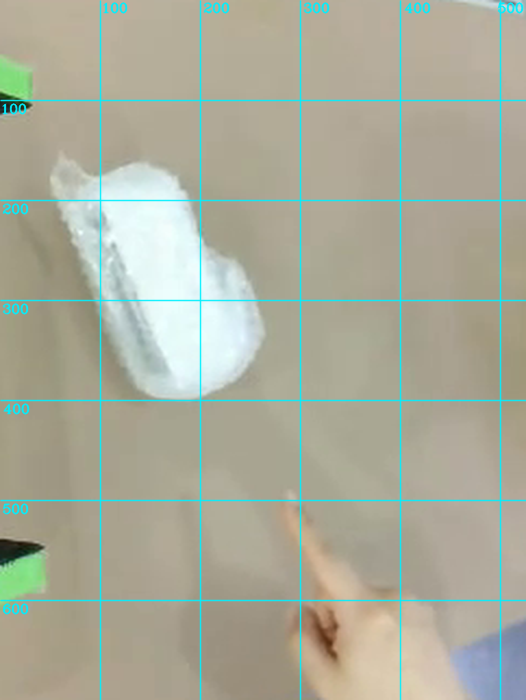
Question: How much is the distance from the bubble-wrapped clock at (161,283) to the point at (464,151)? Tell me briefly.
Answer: roughly 0.354 m

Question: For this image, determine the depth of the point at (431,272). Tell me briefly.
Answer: Looks like 0.664 m.

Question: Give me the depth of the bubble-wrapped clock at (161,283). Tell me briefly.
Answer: Estimated at 0.465 m.

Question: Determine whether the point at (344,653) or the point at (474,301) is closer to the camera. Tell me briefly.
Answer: The point at (344,653) is nearer.

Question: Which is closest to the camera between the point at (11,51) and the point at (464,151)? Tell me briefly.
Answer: The point at (11,51) is in front.

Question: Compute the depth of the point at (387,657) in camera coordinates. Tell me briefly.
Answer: It's roughly 0.445 m from the lens.

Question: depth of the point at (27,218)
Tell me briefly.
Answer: Approximately 0.504 m.

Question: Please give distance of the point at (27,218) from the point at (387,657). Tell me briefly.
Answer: Just about 0.360 m.

